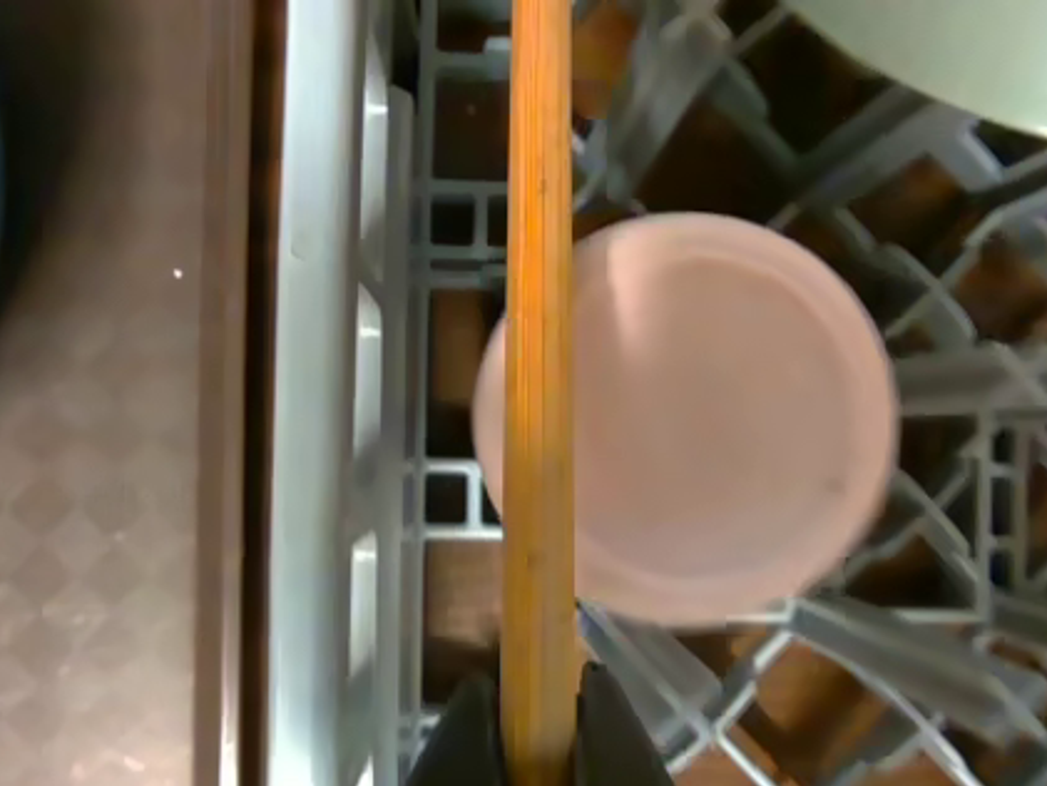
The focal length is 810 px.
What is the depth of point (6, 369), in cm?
20.1
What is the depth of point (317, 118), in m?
0.11
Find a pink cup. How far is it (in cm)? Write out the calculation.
Location: (734, 436)
Edge pixels: (732, 219), (737, 612)
Apparent size = sqrt((737 - 732)**2 + (612 - 219)**2) = 393 px
Real size ~ 5.2 cm
Distance from the camera = focal length * real size / apparent size = 810 * 5.2 / 393 = 10.7 cm
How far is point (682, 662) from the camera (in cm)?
19.8
